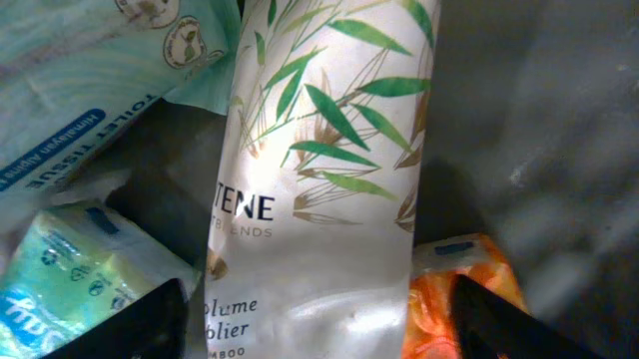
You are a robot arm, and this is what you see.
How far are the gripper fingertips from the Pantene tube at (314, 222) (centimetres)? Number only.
3.2
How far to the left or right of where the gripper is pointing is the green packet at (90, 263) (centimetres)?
left: 6.6
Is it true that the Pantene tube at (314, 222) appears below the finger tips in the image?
no
